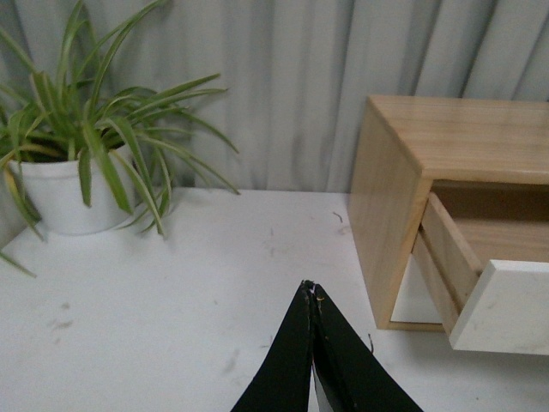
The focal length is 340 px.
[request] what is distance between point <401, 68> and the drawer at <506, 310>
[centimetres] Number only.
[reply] 42.6
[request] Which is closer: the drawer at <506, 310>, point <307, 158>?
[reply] drawer at <506, 310>
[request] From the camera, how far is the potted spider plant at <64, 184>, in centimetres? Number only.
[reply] 47.9
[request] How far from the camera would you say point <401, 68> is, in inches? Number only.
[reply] 20.9
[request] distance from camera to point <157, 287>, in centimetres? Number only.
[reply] 45.8
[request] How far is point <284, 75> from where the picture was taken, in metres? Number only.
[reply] 0.554
